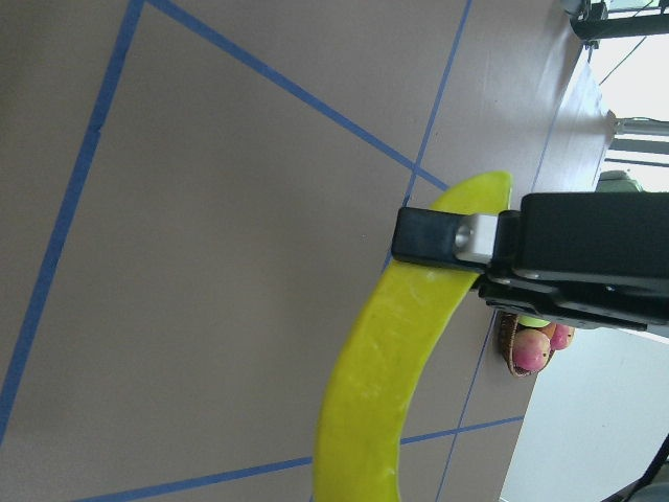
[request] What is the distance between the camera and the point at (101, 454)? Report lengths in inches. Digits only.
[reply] 15.8
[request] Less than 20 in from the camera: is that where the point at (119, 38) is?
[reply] Yes.
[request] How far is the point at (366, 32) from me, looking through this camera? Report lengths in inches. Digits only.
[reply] 20.4
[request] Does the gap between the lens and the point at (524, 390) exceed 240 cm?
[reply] No.
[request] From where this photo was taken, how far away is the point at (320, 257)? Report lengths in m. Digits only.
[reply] 0.544
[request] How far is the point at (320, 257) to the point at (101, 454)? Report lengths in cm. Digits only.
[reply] 27.9
